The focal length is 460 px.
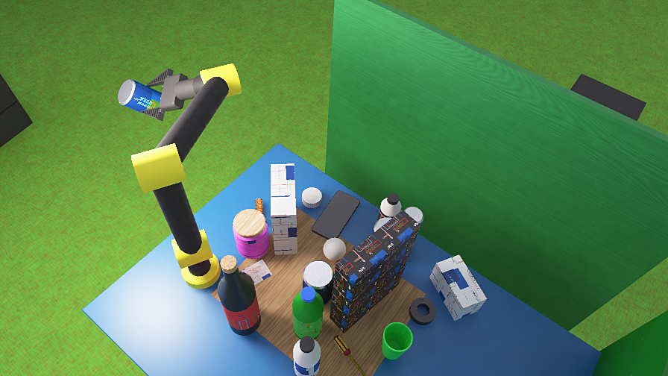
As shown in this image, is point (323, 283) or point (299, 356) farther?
point (323, 283)

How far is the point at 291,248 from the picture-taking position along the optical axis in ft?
3.938

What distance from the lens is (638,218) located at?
1137 mm

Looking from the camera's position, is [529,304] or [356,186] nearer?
[529,304]

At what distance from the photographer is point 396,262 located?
3.336 feet

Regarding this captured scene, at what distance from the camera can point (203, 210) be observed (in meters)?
1.296

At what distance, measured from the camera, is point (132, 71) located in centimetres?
267.6

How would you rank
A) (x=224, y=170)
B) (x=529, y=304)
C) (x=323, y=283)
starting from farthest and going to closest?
1. (x=224, y=170)
2. (x=529, y=304)
3. (x=323, y=283)

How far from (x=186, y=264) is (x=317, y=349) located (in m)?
0.357

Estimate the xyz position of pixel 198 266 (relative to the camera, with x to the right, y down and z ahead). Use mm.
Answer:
(-322, 187, 1101)

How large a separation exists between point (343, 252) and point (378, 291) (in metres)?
0.159

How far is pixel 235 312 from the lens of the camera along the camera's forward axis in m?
0.978

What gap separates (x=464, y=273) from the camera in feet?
3.711

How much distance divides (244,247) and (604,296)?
3.501ft

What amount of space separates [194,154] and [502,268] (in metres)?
1.547

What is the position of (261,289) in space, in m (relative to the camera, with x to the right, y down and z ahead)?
(-0.183, 0.254, 1.165)

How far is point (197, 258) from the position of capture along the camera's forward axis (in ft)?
3.474
